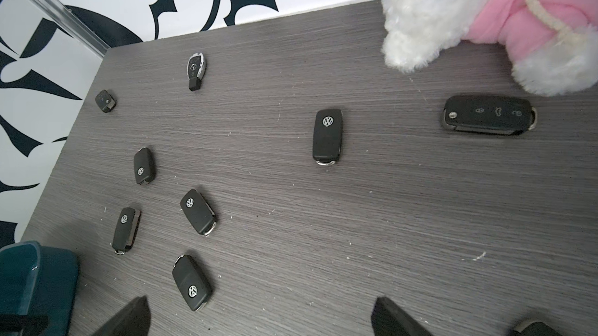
| tool tip to the car key at column 493, row 114 along axis | 16 centimetres |
| the car key at column 493, row 114 vertical displacement from TCP boresight, wrist camera | Up by 4 centimetres |
| the car key at column 493, row 114 side relative to gripper (left/right) | Right |
| the white teddy bear at column 538, row 12 lateral displacement from the jaws | Right by 24 centimetres |
